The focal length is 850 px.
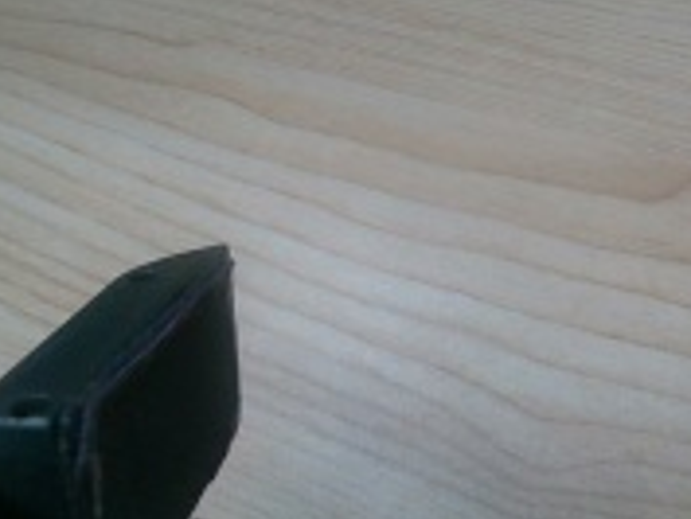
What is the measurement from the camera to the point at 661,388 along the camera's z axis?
5.24 inches

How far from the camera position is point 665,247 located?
0.15m

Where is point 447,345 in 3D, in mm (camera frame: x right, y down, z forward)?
(18, 15, 147)

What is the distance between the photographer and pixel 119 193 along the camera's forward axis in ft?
0.62

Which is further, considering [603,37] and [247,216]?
[603,37]

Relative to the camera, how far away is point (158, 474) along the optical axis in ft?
0.27

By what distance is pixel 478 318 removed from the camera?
0.15 metres

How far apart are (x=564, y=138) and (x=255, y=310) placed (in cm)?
7.4

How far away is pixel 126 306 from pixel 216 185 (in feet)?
0.33

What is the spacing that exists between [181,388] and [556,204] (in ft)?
0.33

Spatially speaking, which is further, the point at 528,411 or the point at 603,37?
the point at 603,37

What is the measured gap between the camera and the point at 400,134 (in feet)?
0.61

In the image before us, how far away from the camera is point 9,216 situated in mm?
190

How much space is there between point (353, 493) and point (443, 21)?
129 millimetres

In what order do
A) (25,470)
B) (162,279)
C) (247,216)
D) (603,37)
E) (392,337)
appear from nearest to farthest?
(25,470) < (162,279) < (392,337) < (247,216) < (603,37)

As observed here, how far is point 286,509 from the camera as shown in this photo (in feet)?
0.43

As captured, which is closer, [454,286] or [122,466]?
[122,466]

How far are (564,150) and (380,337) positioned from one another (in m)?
0.06

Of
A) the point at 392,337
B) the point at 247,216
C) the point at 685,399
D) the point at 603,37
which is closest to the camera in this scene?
the point at 685,399

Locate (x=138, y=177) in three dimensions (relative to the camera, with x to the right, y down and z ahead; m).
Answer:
(-0.044, -0.018, 0.192)

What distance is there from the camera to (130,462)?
0.249 ft

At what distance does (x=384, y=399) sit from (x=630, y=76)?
0.10m

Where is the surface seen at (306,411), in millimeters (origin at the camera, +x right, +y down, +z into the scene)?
(-6, 25, 144)
